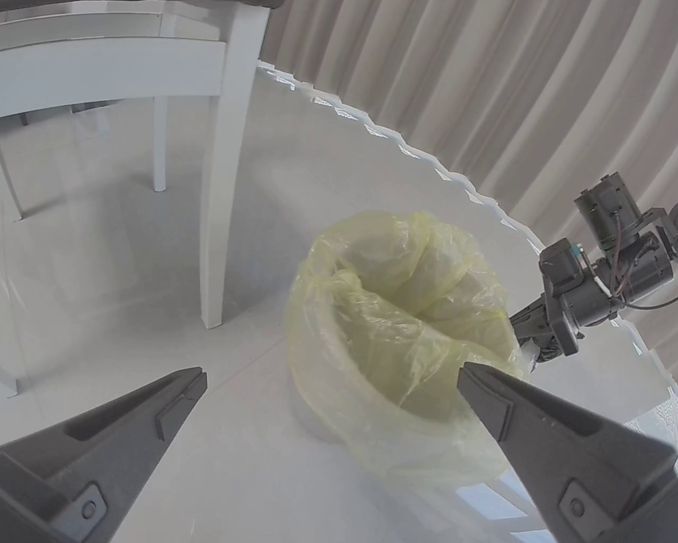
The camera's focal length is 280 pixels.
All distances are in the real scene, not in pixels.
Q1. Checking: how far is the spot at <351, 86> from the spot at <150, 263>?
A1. 138.4cm.

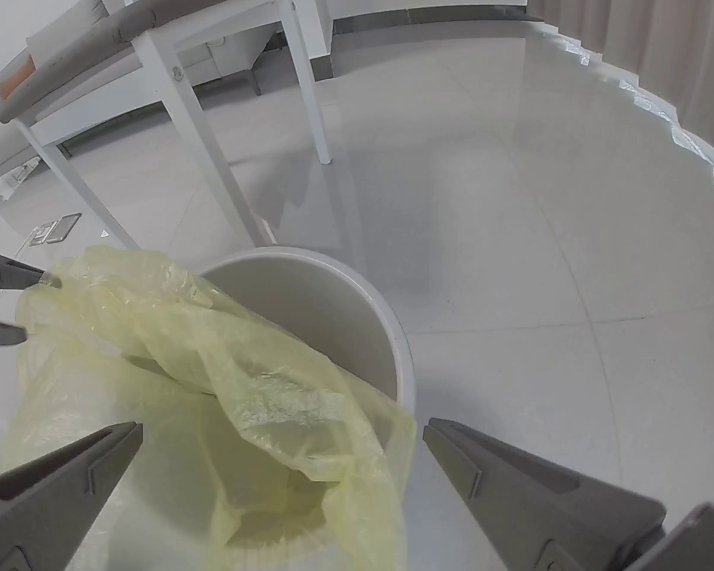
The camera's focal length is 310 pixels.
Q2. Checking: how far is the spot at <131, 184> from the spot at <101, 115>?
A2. 76.5cm.

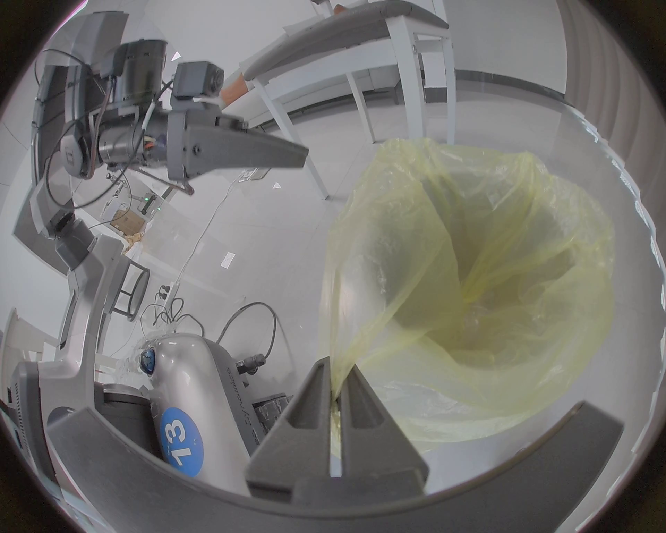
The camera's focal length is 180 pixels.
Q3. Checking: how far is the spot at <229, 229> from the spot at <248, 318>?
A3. 49.0cm.

